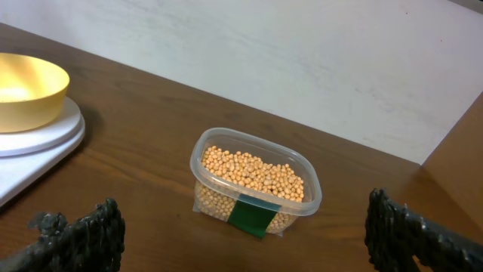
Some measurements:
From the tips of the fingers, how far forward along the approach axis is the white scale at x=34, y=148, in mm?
159 mm forward.
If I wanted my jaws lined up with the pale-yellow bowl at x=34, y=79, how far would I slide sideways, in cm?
Should be 26.7 cm to the left.
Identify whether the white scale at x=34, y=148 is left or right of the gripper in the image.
Going by the photo, left.
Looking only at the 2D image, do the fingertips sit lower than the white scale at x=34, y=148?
Yes.
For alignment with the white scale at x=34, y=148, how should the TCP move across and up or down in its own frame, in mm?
You'd move 222 mm to the left and 51 mm down.
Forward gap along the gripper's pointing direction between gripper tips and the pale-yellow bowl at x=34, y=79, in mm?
Roughly 241 mm.
